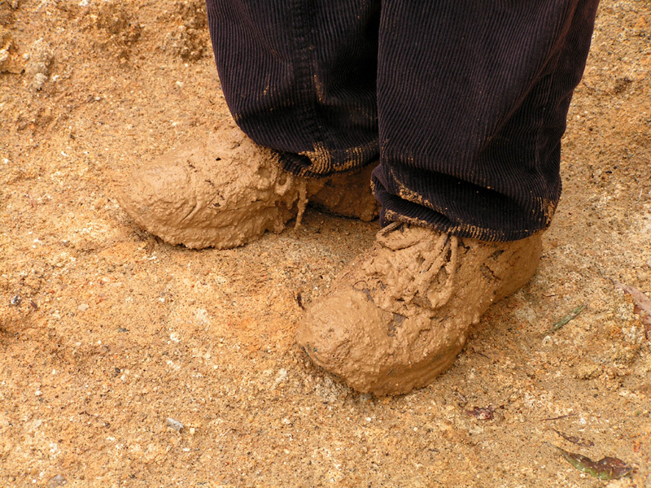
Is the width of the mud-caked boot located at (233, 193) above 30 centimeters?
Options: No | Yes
No
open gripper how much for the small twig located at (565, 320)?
0.7 centimeters
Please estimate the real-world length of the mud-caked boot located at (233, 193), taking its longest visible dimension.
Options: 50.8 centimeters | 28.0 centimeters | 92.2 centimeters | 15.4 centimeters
28.0 centimeters
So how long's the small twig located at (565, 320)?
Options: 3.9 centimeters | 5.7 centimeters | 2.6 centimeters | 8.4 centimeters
5.7 centimeters
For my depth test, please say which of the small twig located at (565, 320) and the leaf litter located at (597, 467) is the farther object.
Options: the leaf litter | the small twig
the small twig
